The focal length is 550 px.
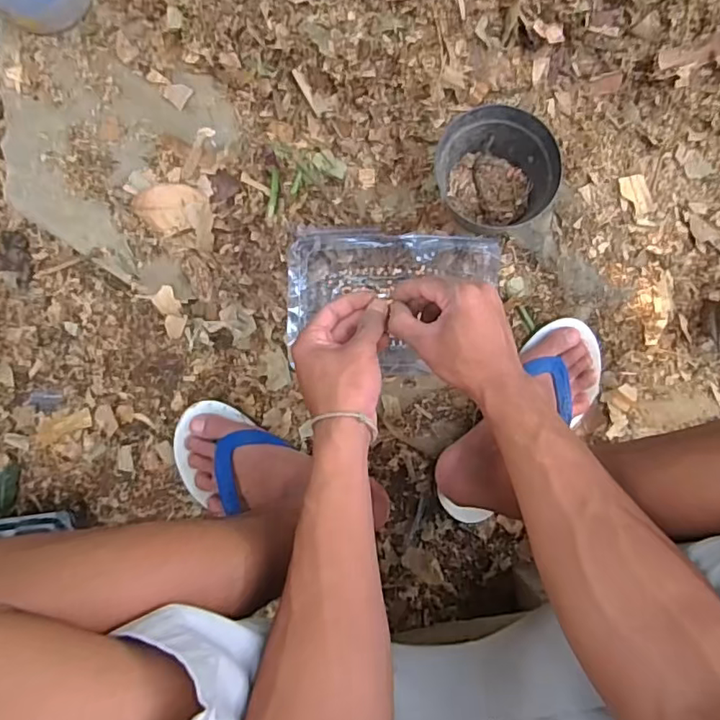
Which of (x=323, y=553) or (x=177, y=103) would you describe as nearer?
(x=323, y=553)

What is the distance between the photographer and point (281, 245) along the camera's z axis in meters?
0.62

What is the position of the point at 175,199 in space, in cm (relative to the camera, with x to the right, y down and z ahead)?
(-20.8, -18.7, 65.1)

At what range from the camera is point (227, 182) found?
64.8 cm

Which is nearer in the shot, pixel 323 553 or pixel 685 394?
pixel 323 553

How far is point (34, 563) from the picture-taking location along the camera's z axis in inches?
12.70

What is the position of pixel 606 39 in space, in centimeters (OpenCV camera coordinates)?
(28.6, -37.2, 58.5)

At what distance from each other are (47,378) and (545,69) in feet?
2.29

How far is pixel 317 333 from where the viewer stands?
19.12 inches

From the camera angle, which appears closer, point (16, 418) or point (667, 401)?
point (667, 401)

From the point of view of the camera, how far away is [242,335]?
66.8 cm

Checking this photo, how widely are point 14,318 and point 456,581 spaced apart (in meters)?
0.61

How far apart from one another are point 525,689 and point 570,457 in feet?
0.56

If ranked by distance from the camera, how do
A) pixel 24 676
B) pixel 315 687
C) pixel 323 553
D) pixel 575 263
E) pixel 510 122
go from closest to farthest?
pixel 24 676 < pixel 315 687 < pixel 323 553 < pixel 510 122 < pixel 575 263

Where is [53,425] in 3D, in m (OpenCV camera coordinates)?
(-0.355, 0.074, 0.705)

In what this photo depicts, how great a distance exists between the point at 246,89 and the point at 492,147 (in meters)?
0.30

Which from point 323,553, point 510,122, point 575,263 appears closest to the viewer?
point 323,553

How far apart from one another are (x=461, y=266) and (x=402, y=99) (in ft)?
0.67

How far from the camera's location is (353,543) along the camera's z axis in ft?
1.30

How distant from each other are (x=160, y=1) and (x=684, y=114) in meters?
0.61

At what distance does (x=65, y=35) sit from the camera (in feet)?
2.23

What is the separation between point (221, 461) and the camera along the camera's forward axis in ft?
2.08

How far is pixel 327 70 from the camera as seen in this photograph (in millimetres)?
604
